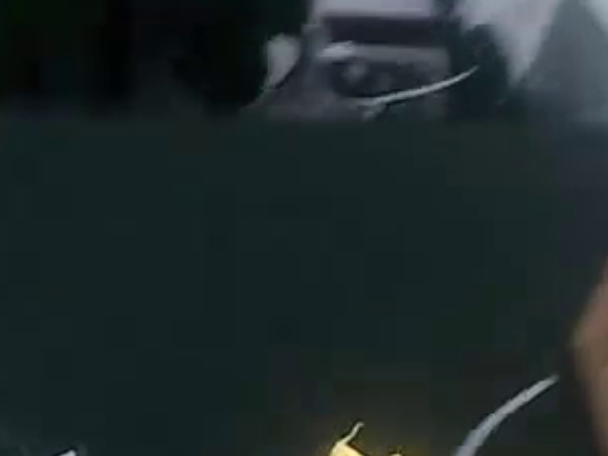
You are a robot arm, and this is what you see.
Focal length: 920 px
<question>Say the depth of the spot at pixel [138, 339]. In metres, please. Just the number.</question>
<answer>0.394</answer>
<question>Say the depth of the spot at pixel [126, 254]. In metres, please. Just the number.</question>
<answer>0.430</answer>
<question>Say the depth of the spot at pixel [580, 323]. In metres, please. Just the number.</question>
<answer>0.443</answer>
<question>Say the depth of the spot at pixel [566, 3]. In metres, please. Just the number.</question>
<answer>1.552</answer>
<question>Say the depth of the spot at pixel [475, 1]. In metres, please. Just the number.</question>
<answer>1.836</answer>
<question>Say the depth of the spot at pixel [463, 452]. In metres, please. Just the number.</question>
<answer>0.376</answer>
